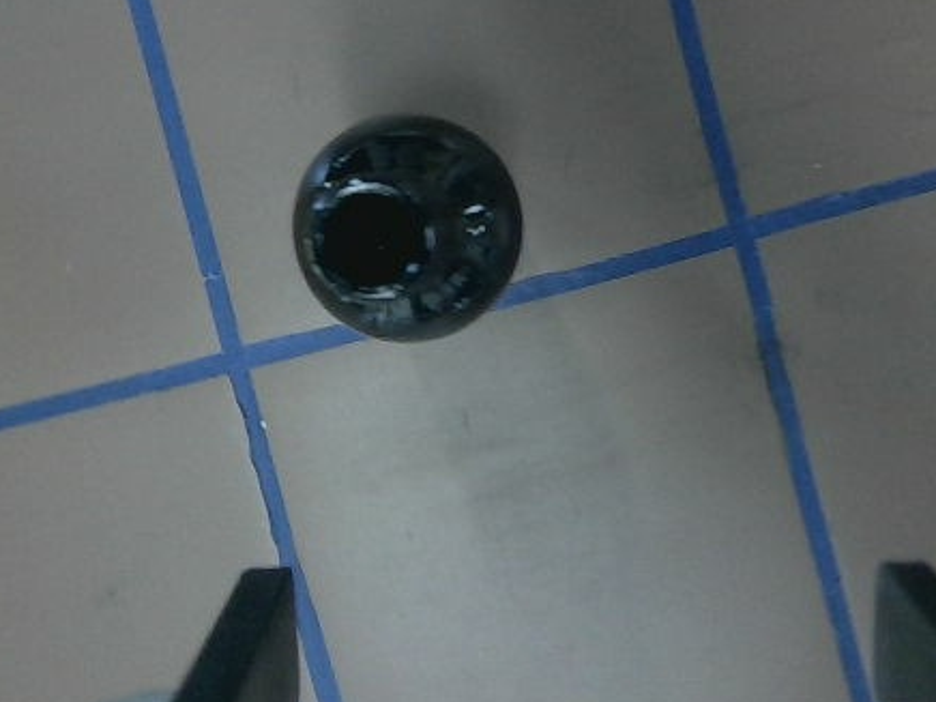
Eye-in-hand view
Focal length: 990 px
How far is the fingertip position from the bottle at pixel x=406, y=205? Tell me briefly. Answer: Around 7.6 inches, I'd say.
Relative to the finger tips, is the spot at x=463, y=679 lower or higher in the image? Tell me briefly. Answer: The spot at x=463, y=679 is lower in the image.
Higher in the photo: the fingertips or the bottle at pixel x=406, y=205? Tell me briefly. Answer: In the photo, the bottle at pixel x=406, y=205 appears higher than the fingertips.
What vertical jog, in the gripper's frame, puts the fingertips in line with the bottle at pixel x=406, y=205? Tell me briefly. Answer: Move 1.9 inches up.
